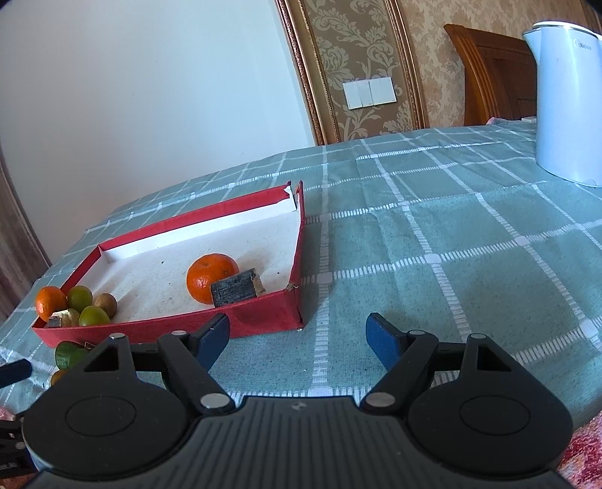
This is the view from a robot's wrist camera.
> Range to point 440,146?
About 44 centimetres
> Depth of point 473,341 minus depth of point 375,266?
About -14 centimetres
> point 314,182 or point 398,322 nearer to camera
Point 398,322
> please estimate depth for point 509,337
About 13 centimetres
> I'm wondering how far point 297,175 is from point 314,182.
About 6 centimetres
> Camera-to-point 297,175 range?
About 47 centimetres
